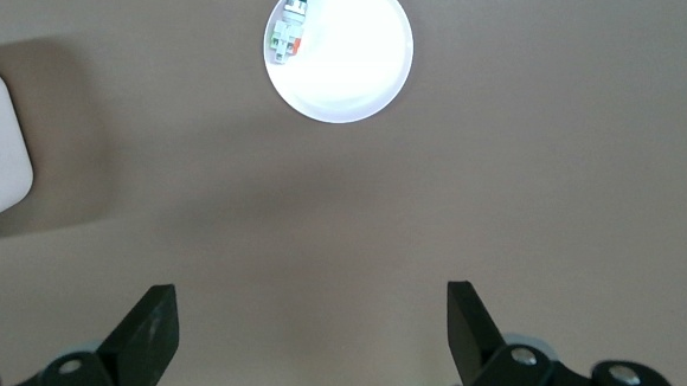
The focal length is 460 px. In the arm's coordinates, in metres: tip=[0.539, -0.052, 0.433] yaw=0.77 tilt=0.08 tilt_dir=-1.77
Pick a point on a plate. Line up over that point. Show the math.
Plate: pixel (348, 69)
Spot straight below the gripper: (352, 118)
Gap right in the picture: about -0.005 m
Gap up in the picture: about 0.061 m
Picture right, in the arm's axes = (cos(yaw), sin(yaw)) = (cos(0.77), sin(0.77)) = (0.718, 0.696)
Picture up, in the arm's axes = (-sin(yaw), cos(yaw)) = (-0.696, 0.718)
Move = gap right * picture right + gap up * picture up = -0.005 * (0.718, 0.696) + 0.061 * (-0.696, 0.718) = (-0.046, 0.040) m
New position = tip + move = (0.539, -0.052) + (-0.046, 0.040) = (0.493, -0.012) m
Distance to move = sqrt((-0.046)^2 + 0.040^2) = 0.061 m
Lined up before the move (within 0.02 m)? 0.061 >= 0.02, so no
